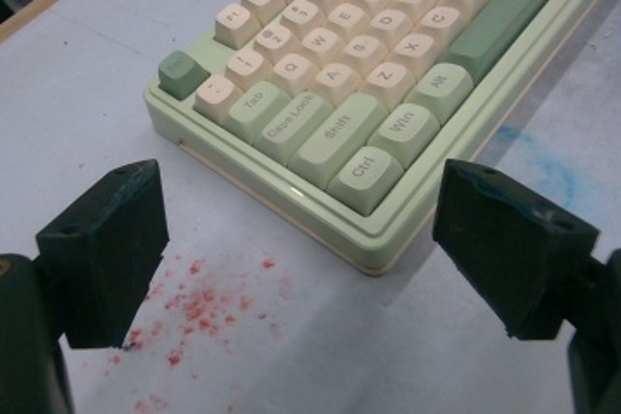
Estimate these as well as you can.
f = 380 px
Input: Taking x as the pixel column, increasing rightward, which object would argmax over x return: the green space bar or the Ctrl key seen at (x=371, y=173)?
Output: The green space bar.
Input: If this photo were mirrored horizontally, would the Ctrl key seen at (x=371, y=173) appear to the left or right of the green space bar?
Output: Right.
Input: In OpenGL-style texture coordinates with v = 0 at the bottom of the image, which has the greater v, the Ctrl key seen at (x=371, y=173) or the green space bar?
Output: The green space bar.
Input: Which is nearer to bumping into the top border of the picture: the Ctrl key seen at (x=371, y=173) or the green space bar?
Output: The green space bar.
